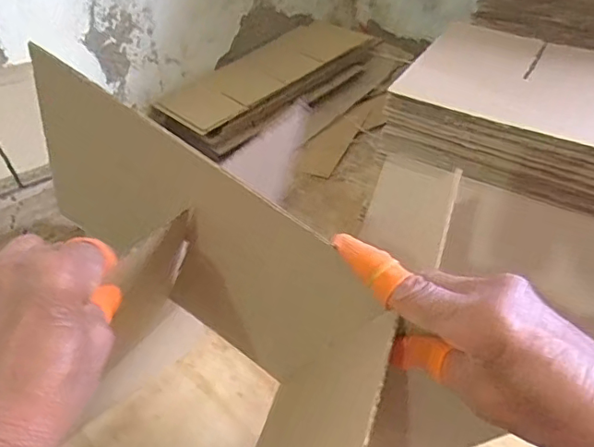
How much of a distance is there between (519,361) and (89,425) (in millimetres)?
439

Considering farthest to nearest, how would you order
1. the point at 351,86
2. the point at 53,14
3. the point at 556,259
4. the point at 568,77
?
the point at 351,86
the point at 53,14
the point at 568,77
the point at 556,259

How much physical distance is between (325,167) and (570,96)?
1.203ft

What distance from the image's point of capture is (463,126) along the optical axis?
1.781 ft

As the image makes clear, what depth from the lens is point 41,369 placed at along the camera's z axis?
0.771 ft

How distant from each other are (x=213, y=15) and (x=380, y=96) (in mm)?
320

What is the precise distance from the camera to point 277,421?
18.02 inches

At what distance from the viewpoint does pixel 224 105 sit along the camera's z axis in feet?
2.892

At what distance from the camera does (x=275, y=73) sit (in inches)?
36.85

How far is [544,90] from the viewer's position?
2.002ft

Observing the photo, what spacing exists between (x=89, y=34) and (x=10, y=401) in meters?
0.667

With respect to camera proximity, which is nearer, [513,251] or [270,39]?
[513,251]

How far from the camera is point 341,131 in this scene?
922 mm

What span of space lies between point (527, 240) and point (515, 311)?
318 millimetres

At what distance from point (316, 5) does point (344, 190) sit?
49.7 centimetres

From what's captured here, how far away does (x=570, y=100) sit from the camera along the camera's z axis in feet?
1.988

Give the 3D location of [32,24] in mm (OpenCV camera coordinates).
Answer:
(-345, -259, 714)

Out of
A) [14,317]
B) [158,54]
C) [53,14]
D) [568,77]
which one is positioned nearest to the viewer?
[14,317]

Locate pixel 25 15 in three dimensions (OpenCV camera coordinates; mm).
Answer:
(-349, -267, 702)

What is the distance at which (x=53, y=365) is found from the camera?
237 millimetres

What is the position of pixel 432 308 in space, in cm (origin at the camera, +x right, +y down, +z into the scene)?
(6.3, 3.9, 25.3)

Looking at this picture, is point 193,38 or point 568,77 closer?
point 568,77

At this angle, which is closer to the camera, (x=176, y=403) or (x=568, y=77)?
(x=176, y=403)
